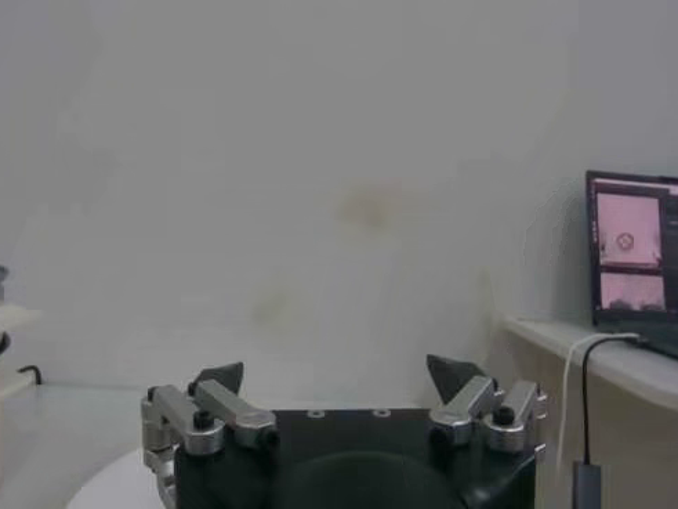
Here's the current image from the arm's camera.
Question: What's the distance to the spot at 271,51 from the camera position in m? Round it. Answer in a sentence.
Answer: The camera is 0.72 meters from the spot at 271,51.

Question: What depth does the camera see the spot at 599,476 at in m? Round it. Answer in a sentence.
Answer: The depth is 0.49 meters.

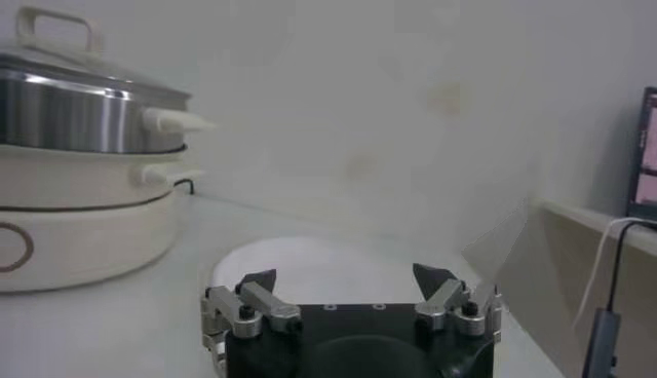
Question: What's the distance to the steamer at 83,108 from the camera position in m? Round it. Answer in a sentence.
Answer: The camera is 0.30 meters from the steamer at 83,108.

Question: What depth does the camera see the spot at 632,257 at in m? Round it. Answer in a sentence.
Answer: The depth is 0.47 meters.

